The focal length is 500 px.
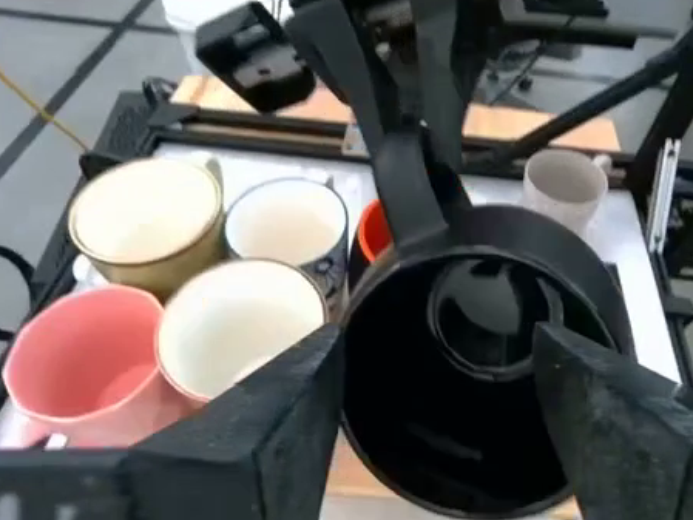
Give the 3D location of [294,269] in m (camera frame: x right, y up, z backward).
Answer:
(-0.030, -0.006, -0.304)

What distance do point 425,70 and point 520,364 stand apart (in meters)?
0.12

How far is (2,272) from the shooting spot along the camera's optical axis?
1.70m

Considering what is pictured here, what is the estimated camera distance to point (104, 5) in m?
2.94

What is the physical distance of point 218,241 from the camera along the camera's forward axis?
1.139ft

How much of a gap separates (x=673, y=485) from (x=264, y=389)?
56 millimetres

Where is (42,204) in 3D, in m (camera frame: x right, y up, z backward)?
(-1.136, 0.210, -2.012)

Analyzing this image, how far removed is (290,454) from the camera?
6.9 centimetres

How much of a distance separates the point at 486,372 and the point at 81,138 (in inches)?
95.69

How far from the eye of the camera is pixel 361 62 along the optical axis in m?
0.20

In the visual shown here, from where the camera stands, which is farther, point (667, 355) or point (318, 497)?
point (667, 355)

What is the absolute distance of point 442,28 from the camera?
18.4 centimetres

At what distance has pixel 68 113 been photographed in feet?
7.76

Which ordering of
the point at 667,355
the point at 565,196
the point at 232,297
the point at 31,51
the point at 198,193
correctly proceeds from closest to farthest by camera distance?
1. the point at 232,297
2. the point at 198,193
3. the point at 667,355
4. the point at 565,196
5. the point at 31,51

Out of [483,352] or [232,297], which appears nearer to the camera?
[483,352]

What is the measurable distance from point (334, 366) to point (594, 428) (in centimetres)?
4.6

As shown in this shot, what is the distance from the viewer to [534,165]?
0.63 meters

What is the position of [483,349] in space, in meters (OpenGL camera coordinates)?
(0.058, -0.037, -0.204)

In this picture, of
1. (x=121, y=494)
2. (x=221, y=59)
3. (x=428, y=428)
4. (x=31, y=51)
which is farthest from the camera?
(x=31, y=51)

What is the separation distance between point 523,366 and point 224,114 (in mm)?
739

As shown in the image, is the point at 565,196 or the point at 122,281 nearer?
the point at 122,281

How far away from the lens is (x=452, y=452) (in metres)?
0.18

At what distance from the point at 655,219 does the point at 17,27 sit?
3294 mm
